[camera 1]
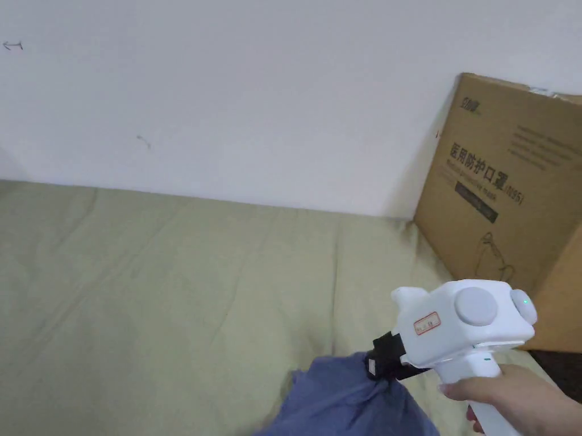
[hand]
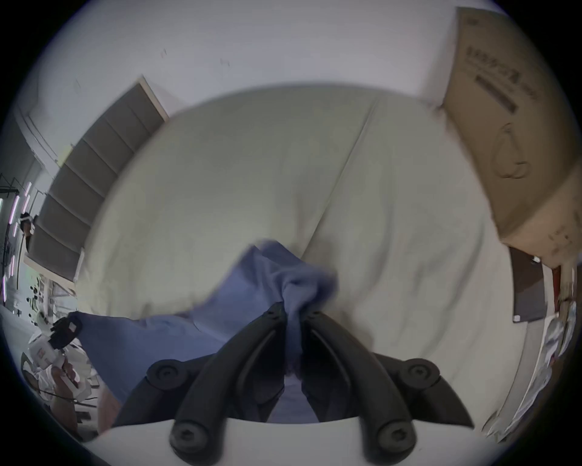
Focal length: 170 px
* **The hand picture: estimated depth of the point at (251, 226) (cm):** 27.0
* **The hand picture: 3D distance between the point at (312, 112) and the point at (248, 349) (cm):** 52.1
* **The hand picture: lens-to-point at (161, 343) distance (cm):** 19.7
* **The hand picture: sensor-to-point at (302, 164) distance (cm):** 31.1
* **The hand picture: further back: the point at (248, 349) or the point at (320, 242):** point at (320, 242)
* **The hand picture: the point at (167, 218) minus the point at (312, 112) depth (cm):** -7.7
